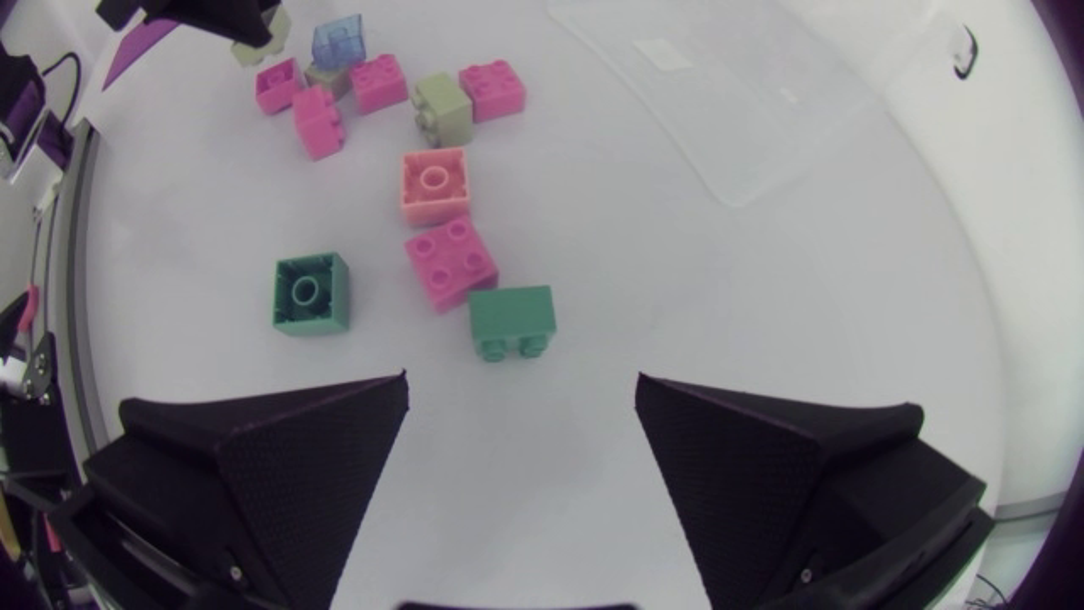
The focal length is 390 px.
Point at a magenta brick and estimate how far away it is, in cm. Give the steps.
Location: (446, 251)
Edge pixels: (421, 278), (483, 247)
Apparent span = √((483 − 421)² + (278 − 247)²) = 69 px
Actual span ≈ 2.9 cm
Depth = focal length × actual span / apparent span = 390 × 2.9 / 69 = 16.4 cm
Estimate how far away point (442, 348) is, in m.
0.166
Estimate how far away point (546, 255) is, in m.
0.186
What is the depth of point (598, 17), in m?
0.269
